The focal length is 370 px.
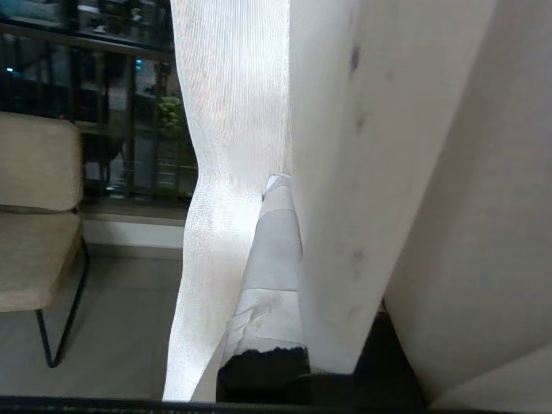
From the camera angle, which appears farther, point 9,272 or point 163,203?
point 163,203

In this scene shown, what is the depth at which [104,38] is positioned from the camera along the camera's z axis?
1464mm

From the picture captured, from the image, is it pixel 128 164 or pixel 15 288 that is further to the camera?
pixel 128 164

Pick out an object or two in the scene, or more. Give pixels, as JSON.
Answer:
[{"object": "thin edge panel", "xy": [233, 144]}]

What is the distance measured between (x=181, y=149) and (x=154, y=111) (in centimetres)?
21.7

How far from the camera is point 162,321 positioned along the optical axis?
1613 millimetres

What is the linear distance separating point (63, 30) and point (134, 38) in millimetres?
258

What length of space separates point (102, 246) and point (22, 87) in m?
0.780

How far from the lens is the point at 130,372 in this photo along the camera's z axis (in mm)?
1392

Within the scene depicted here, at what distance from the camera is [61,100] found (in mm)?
1520

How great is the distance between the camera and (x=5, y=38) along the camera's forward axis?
4.455 ft

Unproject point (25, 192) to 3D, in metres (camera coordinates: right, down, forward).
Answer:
(-1.069, -0.060, 1.548)

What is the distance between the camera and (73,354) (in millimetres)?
1426

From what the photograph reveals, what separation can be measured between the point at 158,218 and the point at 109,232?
0.234 metres

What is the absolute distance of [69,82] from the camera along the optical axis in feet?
4.918

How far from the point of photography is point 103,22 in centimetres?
143.5

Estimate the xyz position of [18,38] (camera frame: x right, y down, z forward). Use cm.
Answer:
(-97.3, -63.7, 137.1)
